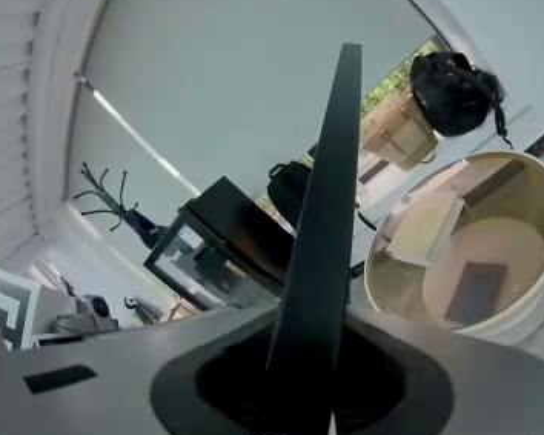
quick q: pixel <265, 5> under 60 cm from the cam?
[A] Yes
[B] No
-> B
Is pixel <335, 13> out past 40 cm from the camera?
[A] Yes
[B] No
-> A
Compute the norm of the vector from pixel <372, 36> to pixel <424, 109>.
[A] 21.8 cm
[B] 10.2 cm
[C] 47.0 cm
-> C
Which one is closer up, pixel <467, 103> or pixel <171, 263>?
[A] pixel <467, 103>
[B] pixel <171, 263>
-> A
